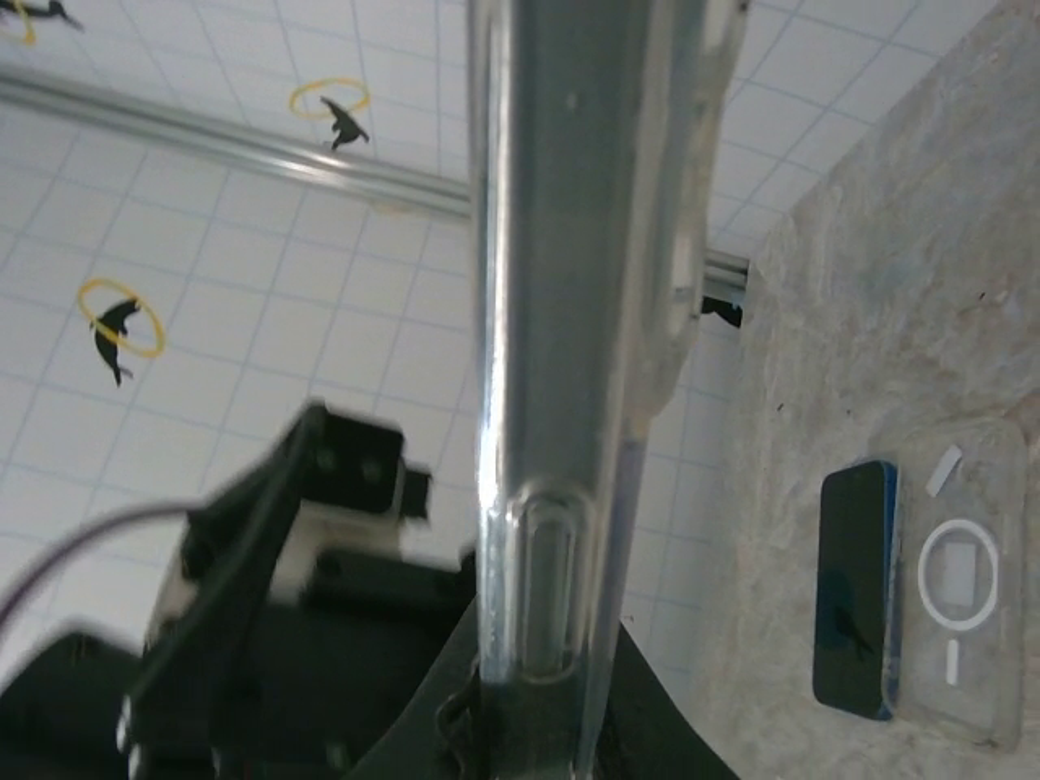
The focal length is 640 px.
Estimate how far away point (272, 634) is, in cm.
18.4
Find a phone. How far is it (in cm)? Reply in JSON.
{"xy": [857, 496], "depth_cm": 40.1}
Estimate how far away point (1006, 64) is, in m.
0.38
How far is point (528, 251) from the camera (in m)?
0.04
